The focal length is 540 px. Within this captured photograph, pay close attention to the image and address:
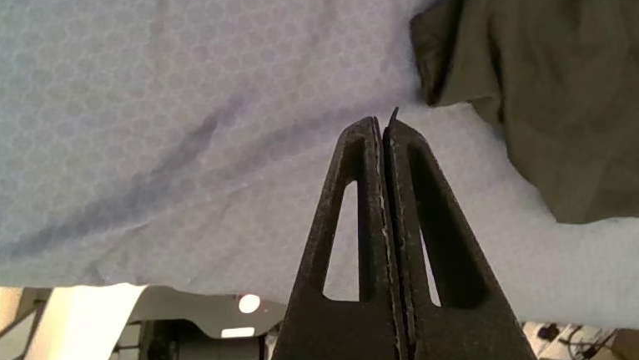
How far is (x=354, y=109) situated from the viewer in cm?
25.2

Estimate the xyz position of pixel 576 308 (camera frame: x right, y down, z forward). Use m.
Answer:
(0.201, 0.100, 0.425)

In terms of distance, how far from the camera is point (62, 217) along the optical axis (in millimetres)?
227

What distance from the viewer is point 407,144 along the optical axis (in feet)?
0.379

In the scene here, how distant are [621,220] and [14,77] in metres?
0.374

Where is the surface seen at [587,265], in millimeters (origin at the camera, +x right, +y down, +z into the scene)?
(195, 61, 392)

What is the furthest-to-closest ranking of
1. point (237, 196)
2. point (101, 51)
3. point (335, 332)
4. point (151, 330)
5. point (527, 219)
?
1. point (151, 330)
2. point (527, 219)
3. point (237, 196)
4. point (101, 51)
5. point (335, 332)

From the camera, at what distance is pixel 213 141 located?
0.758ft

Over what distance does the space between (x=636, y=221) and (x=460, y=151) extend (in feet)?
0.613

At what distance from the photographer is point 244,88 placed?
22.8 centimetres

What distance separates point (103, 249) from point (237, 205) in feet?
0.205

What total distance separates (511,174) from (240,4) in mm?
185

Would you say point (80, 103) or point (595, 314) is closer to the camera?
point (80, 103)

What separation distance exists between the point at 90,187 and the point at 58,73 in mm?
49

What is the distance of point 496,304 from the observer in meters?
0.082

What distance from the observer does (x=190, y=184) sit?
0.764ft

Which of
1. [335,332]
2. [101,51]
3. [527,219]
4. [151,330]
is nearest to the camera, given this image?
[335,332]

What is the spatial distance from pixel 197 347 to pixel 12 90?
586 millimetres

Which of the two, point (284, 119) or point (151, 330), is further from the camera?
point (151, 330)

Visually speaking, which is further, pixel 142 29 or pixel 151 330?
pixel 151 330

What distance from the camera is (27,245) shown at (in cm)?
23.0

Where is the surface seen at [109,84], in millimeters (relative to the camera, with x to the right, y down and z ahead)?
(-80, -37, 208)

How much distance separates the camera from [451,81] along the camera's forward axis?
0.250m
